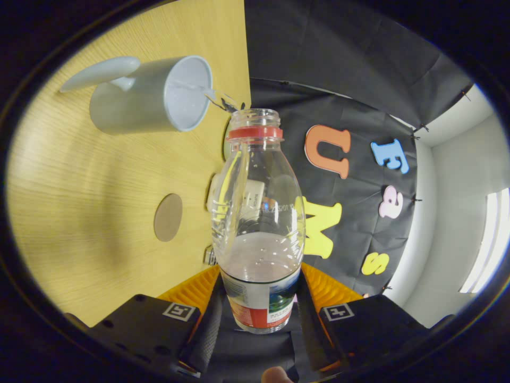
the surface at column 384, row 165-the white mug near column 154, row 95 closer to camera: the white mug near column 154, row 95
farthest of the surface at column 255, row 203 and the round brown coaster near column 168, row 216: the round brown coaster near column 168, row 216
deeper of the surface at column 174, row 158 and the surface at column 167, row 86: the surface at column 174, row 158
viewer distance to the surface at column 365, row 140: 0.932 meters
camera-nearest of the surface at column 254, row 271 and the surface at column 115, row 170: the surface at column 254, row 271
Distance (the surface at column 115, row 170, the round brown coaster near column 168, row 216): 0.197 meters
